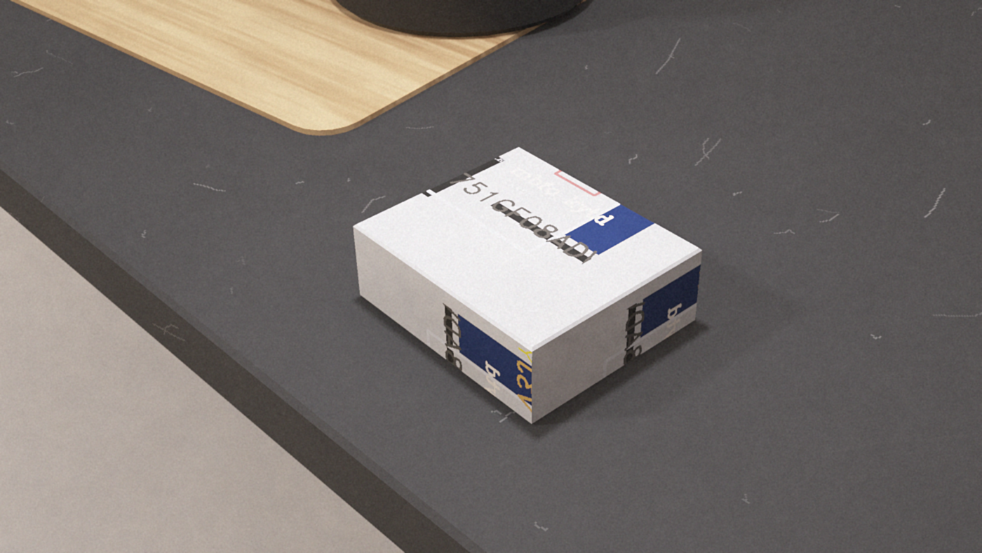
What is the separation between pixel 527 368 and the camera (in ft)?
1.13

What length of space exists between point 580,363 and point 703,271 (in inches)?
3.00

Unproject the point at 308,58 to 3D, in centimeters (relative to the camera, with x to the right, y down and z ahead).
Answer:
(-7.9, -9.5, 53.8)

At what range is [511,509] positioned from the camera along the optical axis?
33.0cm

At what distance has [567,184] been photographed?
15.96 inches

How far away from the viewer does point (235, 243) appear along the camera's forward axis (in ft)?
1.42

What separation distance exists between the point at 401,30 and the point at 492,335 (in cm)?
24.3

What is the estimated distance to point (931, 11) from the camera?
1.873 feet

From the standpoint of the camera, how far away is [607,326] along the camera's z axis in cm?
35.9

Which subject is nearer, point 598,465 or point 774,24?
point 598,465

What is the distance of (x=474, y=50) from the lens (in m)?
0.54

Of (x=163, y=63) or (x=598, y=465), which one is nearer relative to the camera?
(x=598, y=465)

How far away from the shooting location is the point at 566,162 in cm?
47.1

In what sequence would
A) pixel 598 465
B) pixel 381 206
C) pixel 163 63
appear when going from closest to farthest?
pixel 598 465 → pixel 381 206 → pixel 163 63

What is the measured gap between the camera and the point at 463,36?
0.55m

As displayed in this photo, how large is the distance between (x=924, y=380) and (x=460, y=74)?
245mm

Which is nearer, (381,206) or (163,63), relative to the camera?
(381,206)

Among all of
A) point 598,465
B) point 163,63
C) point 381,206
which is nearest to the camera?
point 598,465

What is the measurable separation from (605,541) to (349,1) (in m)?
0.32

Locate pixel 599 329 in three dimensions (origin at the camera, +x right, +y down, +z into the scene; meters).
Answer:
(0.031, 0.015, 0.357)

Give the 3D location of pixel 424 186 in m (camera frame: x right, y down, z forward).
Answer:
(-0.025, -0.033, 0.459)

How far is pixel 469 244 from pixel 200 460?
3.010 feet

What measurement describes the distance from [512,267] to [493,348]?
28 millimetres
